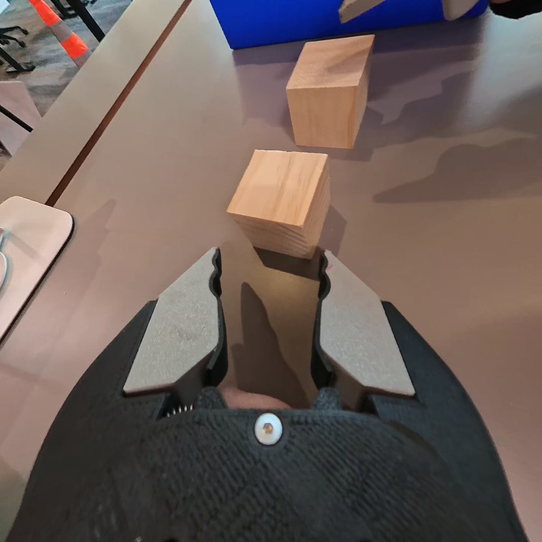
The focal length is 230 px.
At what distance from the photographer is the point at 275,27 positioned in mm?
256

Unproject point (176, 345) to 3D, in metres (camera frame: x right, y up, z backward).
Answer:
(-0.030, -0.024, -0.073)

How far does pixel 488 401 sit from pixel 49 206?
0.439 meters

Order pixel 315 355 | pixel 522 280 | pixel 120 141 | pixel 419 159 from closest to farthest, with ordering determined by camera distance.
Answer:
pixel 315 355
pixel 522 280
pixel 419 159
pixel 120 141

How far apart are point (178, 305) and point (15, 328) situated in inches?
10.38

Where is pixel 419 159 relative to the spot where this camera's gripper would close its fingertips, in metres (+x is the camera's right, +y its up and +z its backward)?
(0.114, 0.071, -0.021)

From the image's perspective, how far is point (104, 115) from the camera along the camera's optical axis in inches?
12.78

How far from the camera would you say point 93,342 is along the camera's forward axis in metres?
0.196

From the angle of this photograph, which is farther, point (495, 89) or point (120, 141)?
point (120, 141)

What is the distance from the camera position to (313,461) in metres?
0.045

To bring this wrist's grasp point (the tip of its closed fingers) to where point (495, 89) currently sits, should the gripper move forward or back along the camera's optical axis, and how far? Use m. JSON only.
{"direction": "forward", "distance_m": 0.023}

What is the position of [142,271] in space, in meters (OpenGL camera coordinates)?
(-0.118, 0.000, -0.209)

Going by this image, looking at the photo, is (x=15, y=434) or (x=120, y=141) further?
(x=120, y=141)

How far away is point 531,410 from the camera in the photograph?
0.368ft

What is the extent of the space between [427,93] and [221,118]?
0.650 feet

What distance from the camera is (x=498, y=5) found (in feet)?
0.476

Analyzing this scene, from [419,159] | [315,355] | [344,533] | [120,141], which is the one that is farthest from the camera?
[120,141]

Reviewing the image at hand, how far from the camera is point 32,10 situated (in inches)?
142.87

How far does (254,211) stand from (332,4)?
253 millimetres

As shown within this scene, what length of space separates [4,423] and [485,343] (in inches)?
14.22

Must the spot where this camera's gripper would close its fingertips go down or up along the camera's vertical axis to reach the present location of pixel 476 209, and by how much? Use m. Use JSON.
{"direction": "up", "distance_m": 0.026}

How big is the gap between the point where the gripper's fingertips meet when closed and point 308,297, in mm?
43

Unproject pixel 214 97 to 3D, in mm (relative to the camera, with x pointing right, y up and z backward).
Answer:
(-66, 205, -269)

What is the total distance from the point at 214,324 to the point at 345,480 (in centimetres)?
5.5

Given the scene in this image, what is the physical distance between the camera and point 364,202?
0.174 m

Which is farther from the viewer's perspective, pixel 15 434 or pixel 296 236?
pixel 15 434

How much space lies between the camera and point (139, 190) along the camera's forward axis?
9.81 inches
